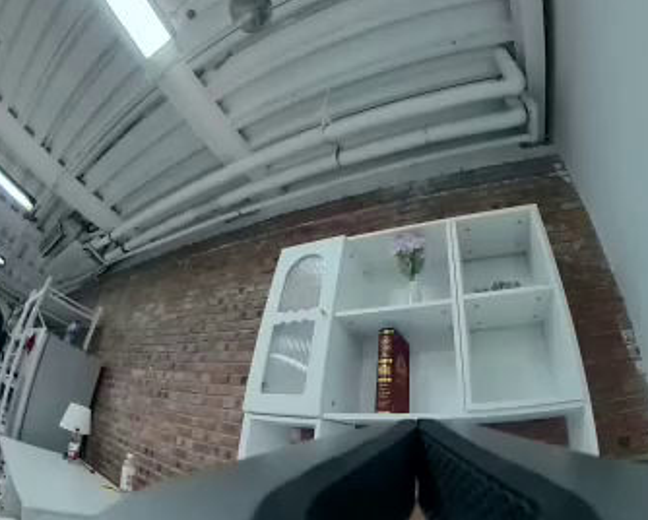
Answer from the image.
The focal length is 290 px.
larger camera distance the spot at pixel column 584, row 416 or the spot at pixel column 193, row 317 ... spot at pixel column 193, row 317
the spot at pixel column 550, row 154 observed depth (millimeters) ... 1198
which farther the spot at pixel column 257, row 20 or the spot at pixel column 635, row 336 ... spot at pixel column 257, row 20
